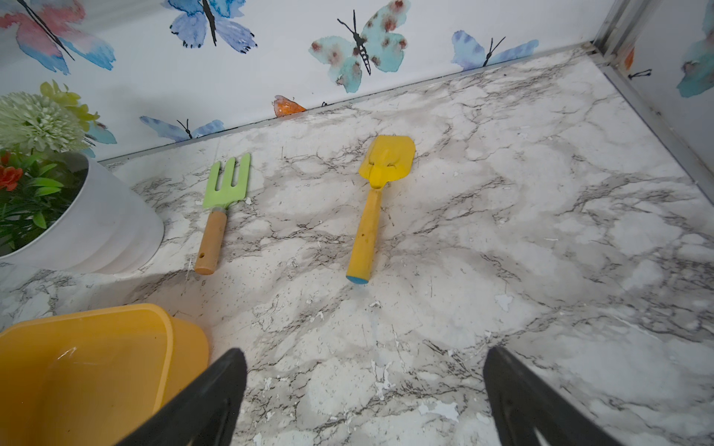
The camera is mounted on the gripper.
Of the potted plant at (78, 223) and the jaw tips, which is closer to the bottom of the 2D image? The jaw tips.
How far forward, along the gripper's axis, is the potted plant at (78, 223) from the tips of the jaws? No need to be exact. Roughly 17 cm.
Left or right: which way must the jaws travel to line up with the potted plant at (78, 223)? Left.
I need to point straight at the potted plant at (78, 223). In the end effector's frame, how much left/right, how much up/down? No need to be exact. Left by 30 cm / down by 3 cm.
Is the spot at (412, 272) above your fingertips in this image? Yes.
